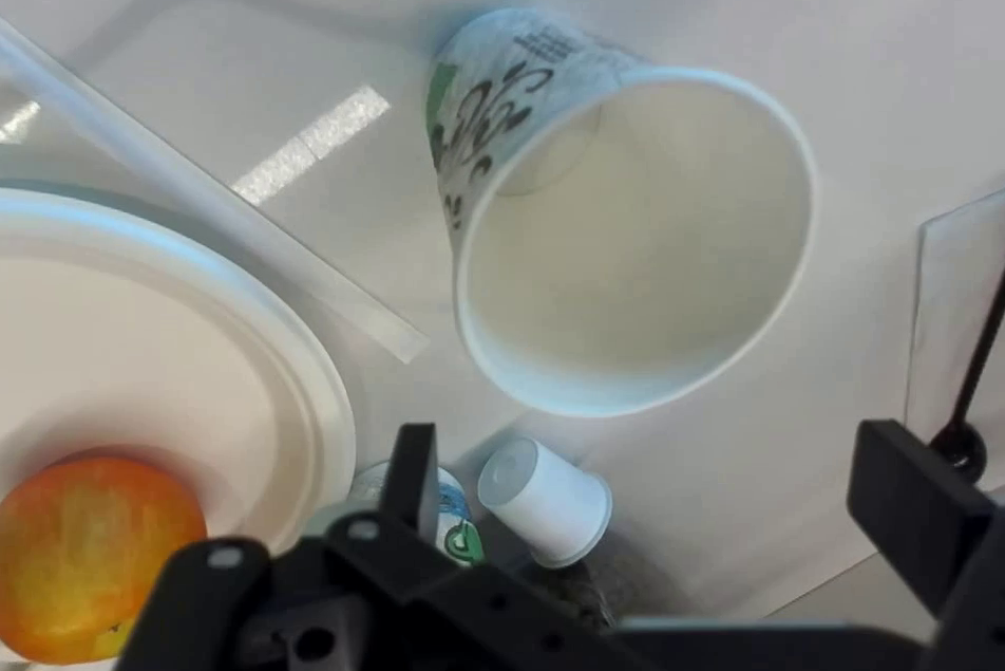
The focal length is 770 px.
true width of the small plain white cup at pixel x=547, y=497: 1.6in
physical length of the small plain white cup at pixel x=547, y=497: 2.4in
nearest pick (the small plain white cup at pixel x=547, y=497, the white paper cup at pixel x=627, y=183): The white paper cup
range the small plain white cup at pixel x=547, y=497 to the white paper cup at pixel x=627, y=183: 5.9in
